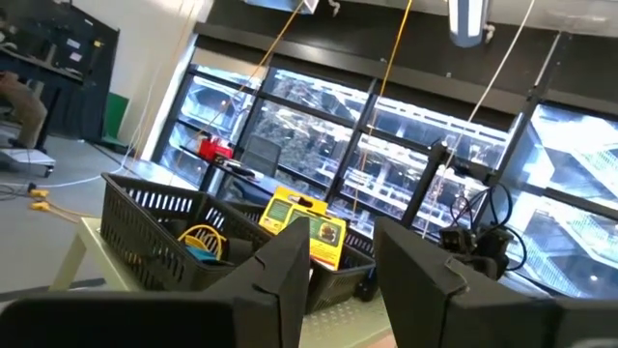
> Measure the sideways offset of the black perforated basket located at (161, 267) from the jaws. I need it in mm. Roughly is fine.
left 109
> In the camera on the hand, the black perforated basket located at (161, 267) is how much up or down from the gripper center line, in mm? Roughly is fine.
down 70
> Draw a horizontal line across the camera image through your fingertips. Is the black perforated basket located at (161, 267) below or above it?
below
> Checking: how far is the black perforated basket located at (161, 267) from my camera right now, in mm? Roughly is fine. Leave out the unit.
204
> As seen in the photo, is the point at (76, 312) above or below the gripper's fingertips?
below
